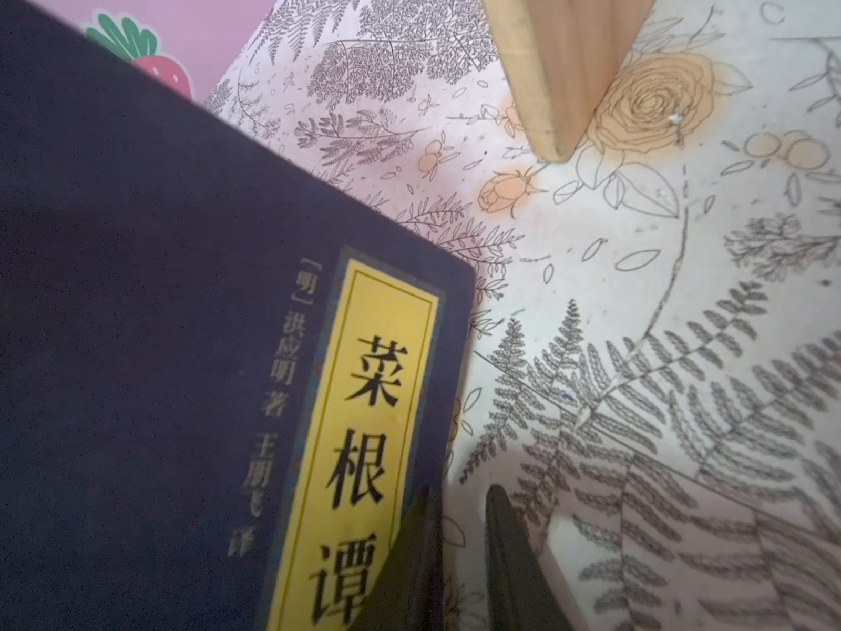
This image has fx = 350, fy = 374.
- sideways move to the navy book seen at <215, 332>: Left by 47 millimeters.
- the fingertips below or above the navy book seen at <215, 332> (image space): Below.
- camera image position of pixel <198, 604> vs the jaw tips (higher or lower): Lower.
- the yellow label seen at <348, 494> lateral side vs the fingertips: Left.
